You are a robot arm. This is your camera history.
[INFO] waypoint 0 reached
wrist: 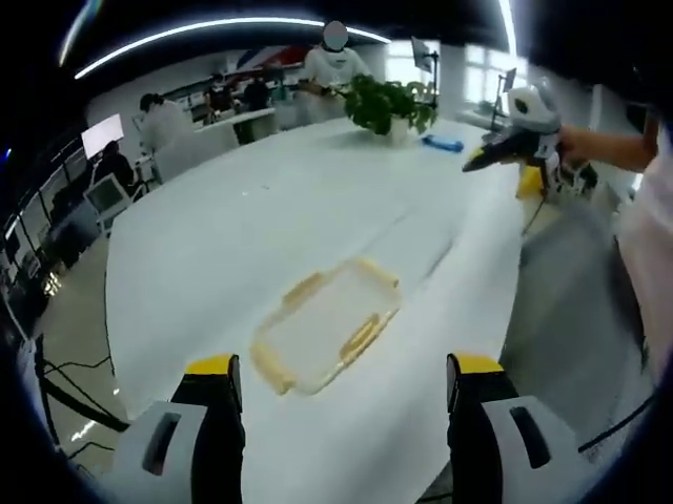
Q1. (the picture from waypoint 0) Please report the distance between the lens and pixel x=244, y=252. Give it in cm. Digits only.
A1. 36.0

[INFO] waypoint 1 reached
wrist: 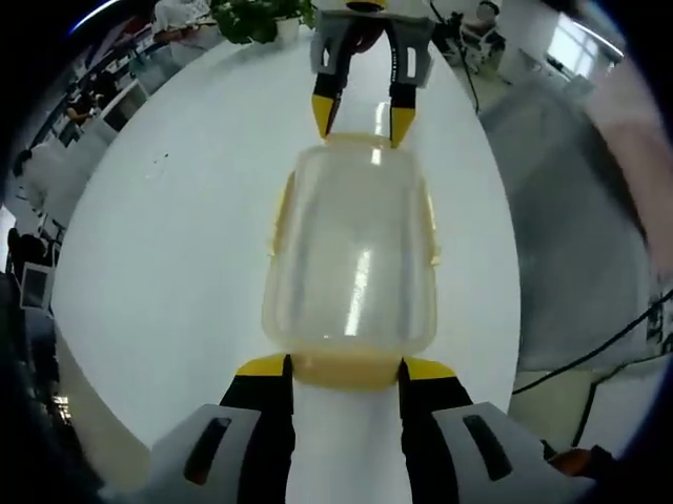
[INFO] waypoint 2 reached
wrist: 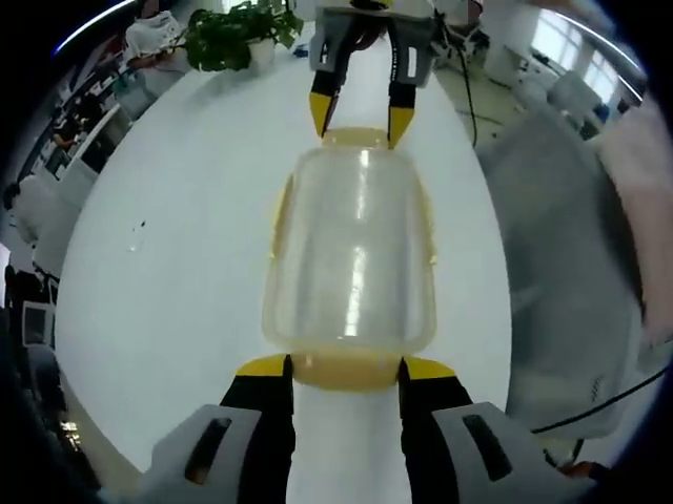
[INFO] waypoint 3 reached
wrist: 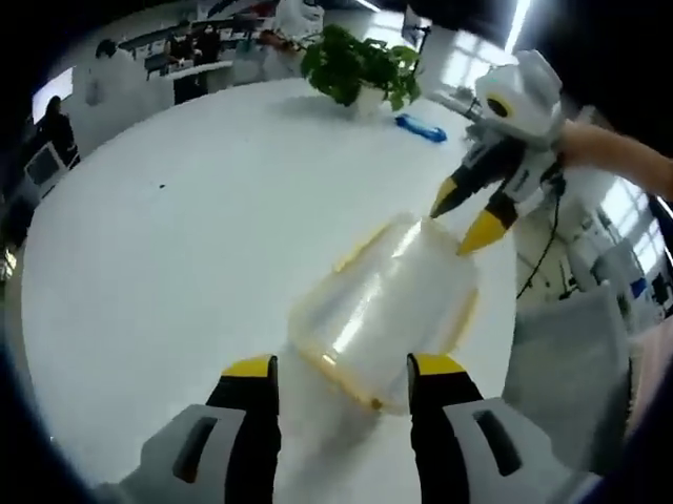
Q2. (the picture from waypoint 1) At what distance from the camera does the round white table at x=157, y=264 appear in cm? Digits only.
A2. 22.4

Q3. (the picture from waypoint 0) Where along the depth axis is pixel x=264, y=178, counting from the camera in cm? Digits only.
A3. 59.7

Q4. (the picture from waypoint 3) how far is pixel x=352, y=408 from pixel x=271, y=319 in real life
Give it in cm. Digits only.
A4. 11.5

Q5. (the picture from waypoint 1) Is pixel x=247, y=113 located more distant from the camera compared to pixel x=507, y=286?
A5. yep

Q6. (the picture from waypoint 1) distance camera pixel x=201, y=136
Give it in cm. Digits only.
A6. 31.0

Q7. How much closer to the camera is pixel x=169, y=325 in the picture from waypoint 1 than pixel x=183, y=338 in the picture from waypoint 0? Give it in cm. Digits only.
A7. 4.0

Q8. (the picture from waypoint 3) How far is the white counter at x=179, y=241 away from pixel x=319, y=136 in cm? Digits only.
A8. 36.9

